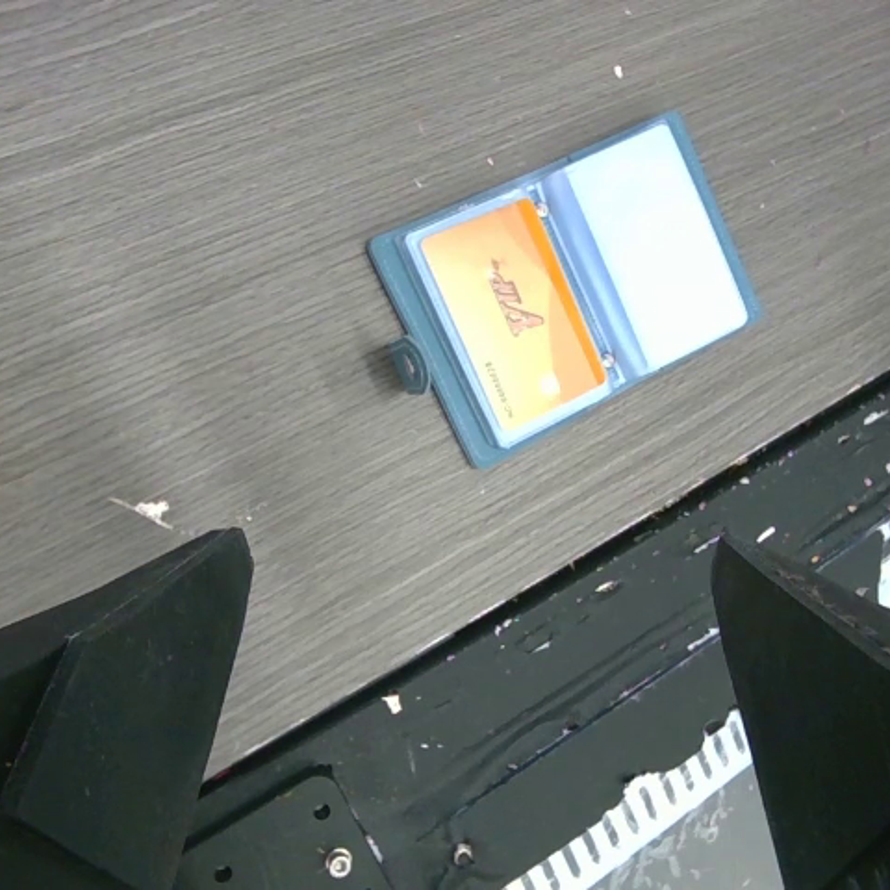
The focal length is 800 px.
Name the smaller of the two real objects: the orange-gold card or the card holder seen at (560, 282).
orange-gold card
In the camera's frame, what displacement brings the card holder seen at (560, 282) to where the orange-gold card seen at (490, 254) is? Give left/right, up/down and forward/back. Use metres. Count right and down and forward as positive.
[-0.030, -0.009, -0.011]
